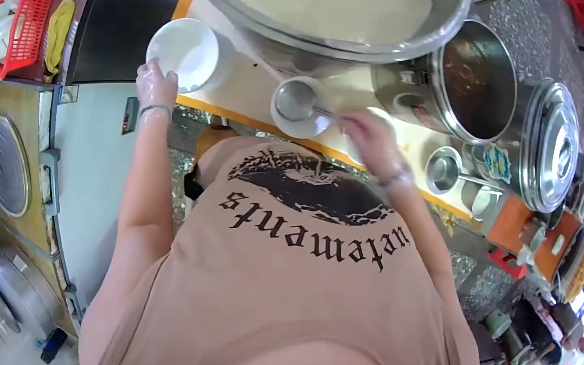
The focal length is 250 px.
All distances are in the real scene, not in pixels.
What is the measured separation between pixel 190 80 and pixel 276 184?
39.7cm

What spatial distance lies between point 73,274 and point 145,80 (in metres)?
1.010

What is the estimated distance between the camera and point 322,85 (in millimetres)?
675

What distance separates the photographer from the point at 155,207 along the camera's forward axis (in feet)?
1.084

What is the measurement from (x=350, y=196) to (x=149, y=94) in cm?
36.6

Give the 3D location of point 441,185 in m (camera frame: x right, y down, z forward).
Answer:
(0.575, 0.006, 0.842)

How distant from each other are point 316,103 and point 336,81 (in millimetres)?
90

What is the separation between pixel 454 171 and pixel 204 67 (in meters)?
0.897

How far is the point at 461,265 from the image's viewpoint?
5.977ft

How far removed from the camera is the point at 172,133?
4.312ft

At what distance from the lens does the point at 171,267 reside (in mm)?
172

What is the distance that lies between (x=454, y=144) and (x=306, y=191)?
0.781 metres

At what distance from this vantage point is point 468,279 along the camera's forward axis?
180.8cm

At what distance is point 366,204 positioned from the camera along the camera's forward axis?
0.263 metres

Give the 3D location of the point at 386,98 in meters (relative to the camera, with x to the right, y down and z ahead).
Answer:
(0.294, -0.255, 0.700)

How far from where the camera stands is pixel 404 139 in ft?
2.570

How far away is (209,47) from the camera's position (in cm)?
47.2

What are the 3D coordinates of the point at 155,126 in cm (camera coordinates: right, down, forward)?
(-21.6, -9.3, 35.5)
